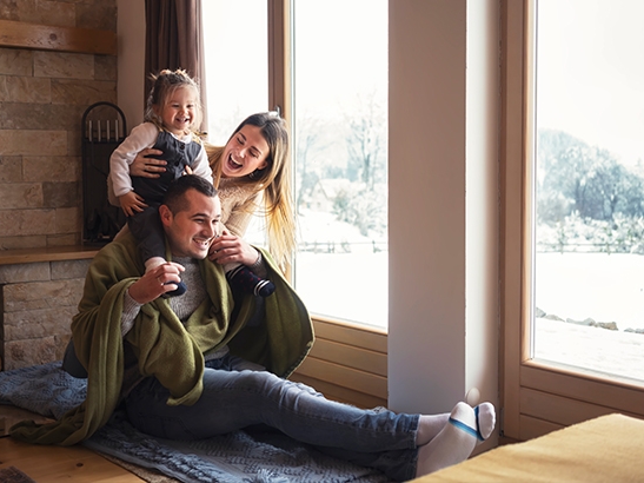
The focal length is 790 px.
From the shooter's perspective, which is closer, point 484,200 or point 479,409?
point 479,409

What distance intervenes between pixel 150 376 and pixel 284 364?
0.53 metres

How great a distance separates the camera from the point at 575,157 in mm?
2618

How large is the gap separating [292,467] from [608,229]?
1249 millimetres

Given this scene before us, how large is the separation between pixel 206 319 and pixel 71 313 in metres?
1.70

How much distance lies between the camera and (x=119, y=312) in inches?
99.0

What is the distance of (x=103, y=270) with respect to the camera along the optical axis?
2.72 m

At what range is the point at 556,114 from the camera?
8.72ft

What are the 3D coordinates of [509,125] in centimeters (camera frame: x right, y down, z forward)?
(65, -40, 276)

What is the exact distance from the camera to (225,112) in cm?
415

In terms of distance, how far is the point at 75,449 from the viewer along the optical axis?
8.79 feet

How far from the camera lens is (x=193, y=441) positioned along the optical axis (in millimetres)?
2663

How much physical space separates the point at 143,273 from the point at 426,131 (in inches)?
44.5

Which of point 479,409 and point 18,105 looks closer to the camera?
point 479,409

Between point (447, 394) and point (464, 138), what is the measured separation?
0.89 metres

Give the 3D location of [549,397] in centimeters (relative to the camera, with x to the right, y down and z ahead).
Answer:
(76, 52, 267)

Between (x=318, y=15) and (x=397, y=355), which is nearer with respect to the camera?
(x=397, y=355)

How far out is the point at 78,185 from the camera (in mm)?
4771

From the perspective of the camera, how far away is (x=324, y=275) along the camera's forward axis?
3660mm

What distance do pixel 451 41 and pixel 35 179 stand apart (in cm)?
287

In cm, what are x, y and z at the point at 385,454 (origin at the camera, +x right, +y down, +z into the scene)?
(19, 65, 241)

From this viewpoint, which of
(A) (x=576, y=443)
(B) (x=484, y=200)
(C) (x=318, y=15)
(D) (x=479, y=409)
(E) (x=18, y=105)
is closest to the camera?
(A) (x=576, y=443)

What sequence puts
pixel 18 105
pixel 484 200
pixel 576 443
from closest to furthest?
pixel 576 443 → pixel 484 200 → pixel 18 105
